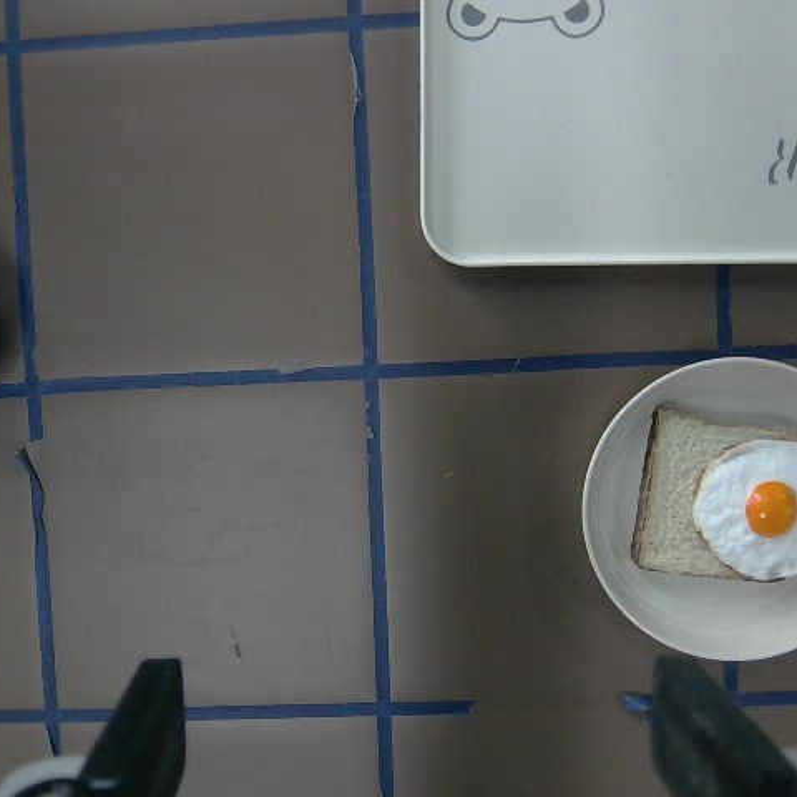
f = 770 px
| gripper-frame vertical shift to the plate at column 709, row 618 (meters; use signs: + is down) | +0.128 |
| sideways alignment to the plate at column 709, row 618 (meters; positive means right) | +0.230 |
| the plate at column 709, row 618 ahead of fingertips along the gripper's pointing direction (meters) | 0.348 |
